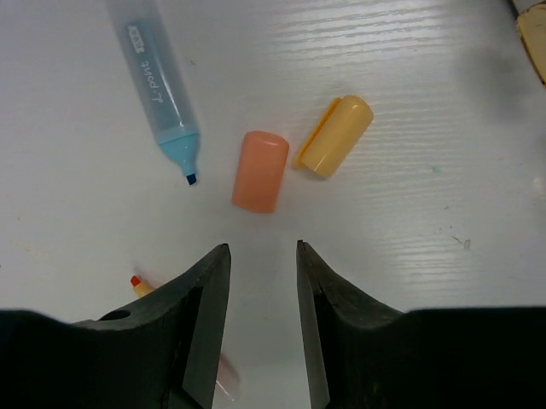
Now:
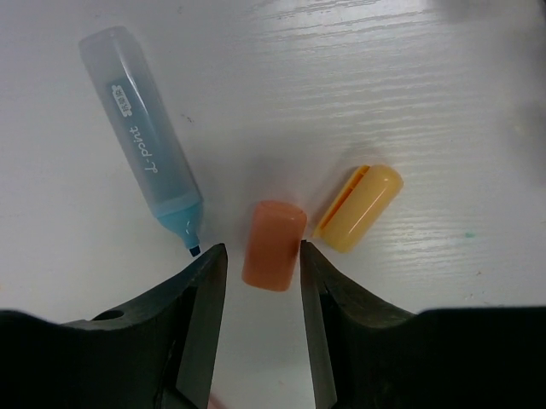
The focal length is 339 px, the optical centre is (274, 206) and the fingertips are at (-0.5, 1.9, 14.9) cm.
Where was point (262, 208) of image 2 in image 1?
[250, 138]
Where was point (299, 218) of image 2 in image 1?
[283, 147]
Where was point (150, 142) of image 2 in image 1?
[158, 76]
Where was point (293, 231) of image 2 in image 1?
[278, 159]
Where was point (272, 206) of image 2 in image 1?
[259, 137]
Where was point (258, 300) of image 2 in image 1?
[246, 225]
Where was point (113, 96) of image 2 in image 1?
[129, 35]
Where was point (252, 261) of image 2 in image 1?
[241, 186]
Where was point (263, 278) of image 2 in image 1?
[251, 201]
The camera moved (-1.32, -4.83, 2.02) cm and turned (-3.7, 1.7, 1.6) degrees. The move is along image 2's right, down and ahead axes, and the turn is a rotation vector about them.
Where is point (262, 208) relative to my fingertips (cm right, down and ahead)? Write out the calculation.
In image 1: (250, 138)
Lens distortion: small
Corrected for the turn = (250, 138) rotated by (3.7, -1.7, -1.6) degrees = (237, 116)
Disparity in y = 116 - 208 = -92 px
Pixels from centre = 116 - 206 = -90 px
Depth = (focal length * move down - pixels from centre * move ahead) / disparity = (339 * (-4.83) - (-90) * 2.02) / (-92) = (-1637.37 - (-181.8)) / (-92) = -1455.57 / (-92) = 15.8 cm
Right of the camera = (x - centre x) * depth / focal length = (262 - 274) * 15.8 / 339 = -0.6 cm
Down from the camera = (y - centre y) * depth / focal length = (208 - 206) * 15.8 / 339 = 0.1 cm
Offset = (right, down, depth) - fingertips = (-0.6, 0.1, 15.8) - (-0.5, 1.9, 14.9) = (-0.1, -1.8, 0.9) cm
Between the fingers? no
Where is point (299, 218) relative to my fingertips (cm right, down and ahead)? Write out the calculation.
In image 1: (283, 147)
Lens distortion: small
Corrected for the turn = (283, 147) rotated by (3.7, -1.7, -1.6) degrees = (271, 124)
Disparity in y = 124 - 218 = -94 px
Pixels from centre = 124 - 206 = -82 px
Depth = (focal length * move down - pixels from centre * move ahead) / disparity = (339 * (-4.83) - (-82) * 2.02) / (-94) = (-1637.37 - (-165.64)) / (-94) = -1471.73 / (-94) = 15.7 cm
Right of the camera = (x - centre x) * depth / focal length = (299 - 274) * 15.7 / 339 = 1.2 cm
Down from the camera = (y - centre y) * depth / focal length = (218 - 206) * 15.7 / 339 = 0.6 cm
Offset = (right, down, depth) - fingertips = (1.2, 0.6, 15.7) - (-0.5, 1.9, 14.9) = (1.7, -1.3, 0.8) cm
Between the fingers? maybe
